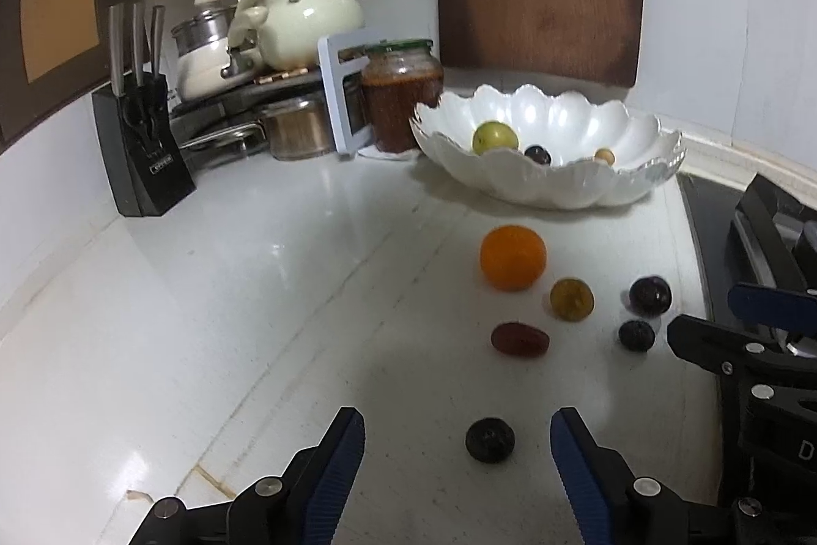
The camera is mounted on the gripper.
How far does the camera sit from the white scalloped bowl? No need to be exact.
26 cm
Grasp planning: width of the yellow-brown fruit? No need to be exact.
3 cm
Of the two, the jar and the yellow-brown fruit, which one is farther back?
the jar
